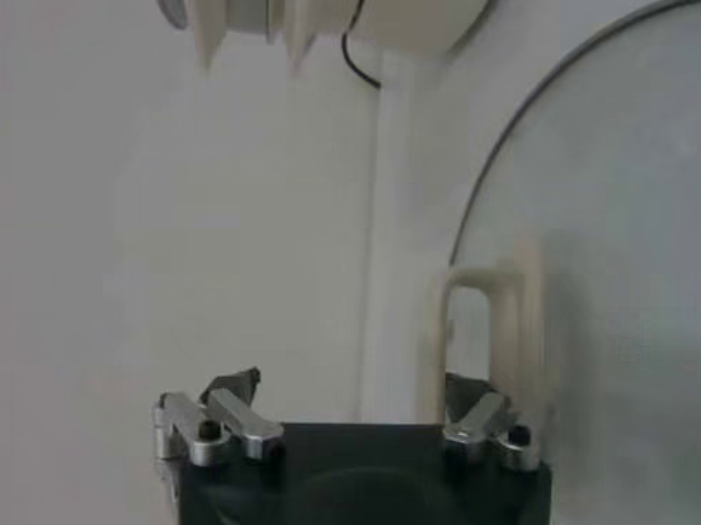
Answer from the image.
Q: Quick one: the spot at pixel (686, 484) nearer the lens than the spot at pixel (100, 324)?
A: yep
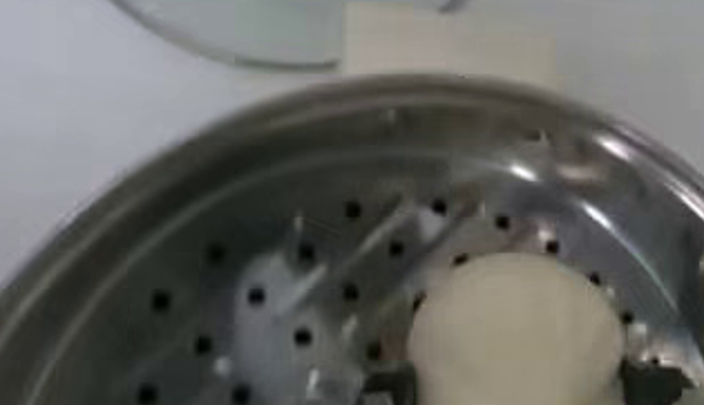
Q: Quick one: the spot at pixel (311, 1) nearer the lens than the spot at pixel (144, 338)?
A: nope
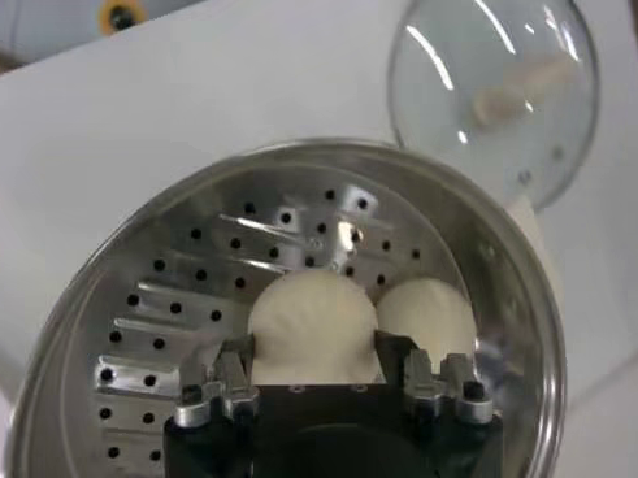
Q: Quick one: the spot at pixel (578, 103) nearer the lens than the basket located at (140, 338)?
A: nope
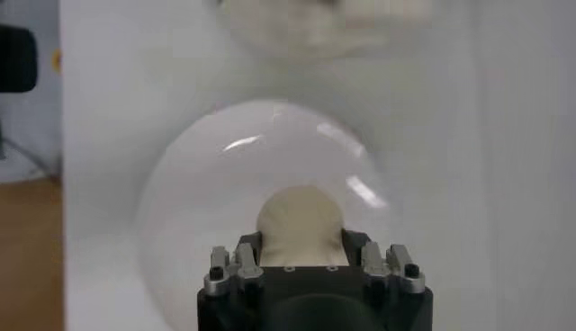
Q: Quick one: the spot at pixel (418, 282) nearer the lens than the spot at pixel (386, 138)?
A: yep
